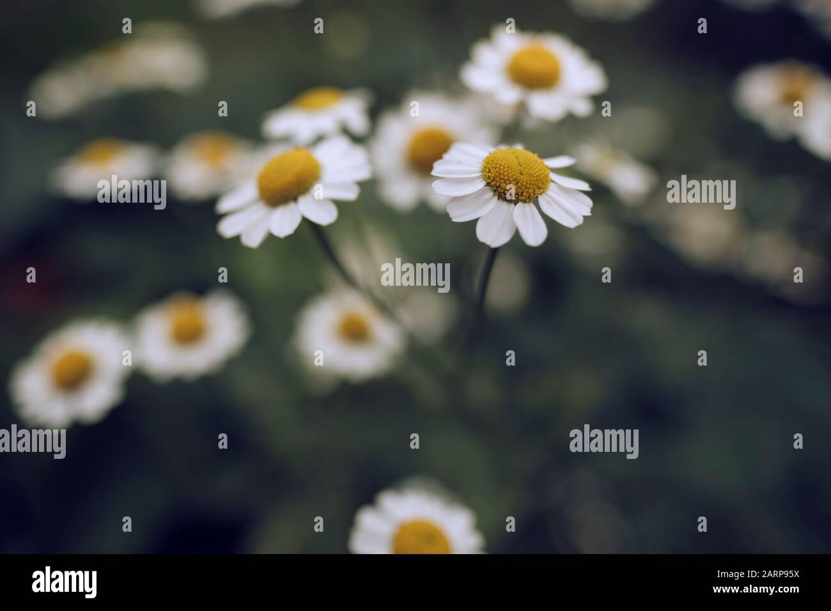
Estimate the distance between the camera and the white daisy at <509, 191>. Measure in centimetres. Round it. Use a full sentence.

In camera coordinates, the white daisy at <509, 191> has a depth of 9 centimeters.

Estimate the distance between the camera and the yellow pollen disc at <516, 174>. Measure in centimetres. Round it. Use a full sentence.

In camera coordinates, the yellow pollen disc at <516, 174> has a depth of 9 centimeters.

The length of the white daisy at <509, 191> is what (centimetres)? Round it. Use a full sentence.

End to end, the white daisy at <509, 191> spans about 2 centimeters.

